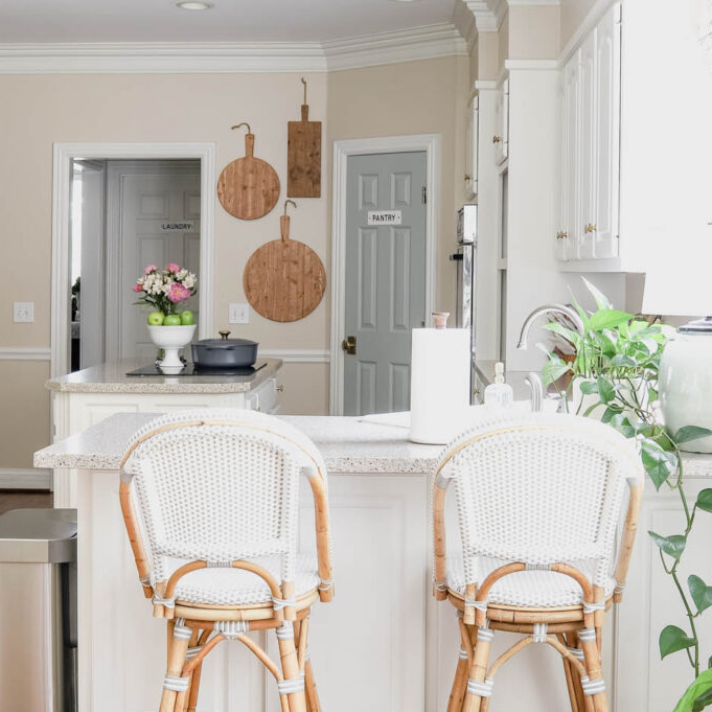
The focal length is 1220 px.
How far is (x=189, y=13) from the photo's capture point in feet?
19.4

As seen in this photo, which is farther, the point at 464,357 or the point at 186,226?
the point at 186,226

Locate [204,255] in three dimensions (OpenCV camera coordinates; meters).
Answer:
(-0.84, -0.56, 6.82)

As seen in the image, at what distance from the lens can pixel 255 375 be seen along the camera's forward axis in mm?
5133

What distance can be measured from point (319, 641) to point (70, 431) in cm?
232

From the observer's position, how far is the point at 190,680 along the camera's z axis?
2.52 m

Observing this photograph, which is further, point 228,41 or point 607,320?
point 228,41

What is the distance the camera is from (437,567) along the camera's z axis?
2.41 meters

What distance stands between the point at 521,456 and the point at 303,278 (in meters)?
4.57

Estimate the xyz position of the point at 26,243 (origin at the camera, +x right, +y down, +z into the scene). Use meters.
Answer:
(-1.85, -0.63, 6.91)

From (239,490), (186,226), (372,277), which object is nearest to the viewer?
(239,490)

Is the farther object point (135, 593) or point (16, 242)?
point (16, 242)

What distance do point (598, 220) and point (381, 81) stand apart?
2838 mm

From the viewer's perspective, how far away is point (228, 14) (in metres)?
5.94

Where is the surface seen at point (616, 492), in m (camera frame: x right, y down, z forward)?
(0.49, 0.26, 2.28)

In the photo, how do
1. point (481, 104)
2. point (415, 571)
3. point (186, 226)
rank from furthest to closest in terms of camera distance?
1. point (186, 226)
2. point (481, 104)
3. point (415, 571)

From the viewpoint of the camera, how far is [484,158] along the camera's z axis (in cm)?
550

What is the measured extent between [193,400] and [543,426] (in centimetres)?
277

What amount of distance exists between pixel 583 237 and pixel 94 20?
10.2ft

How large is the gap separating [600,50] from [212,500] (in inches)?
89.3

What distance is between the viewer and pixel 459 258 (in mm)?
5935

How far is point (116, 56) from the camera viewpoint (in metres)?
6.78

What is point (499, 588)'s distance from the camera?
2356 millimetres
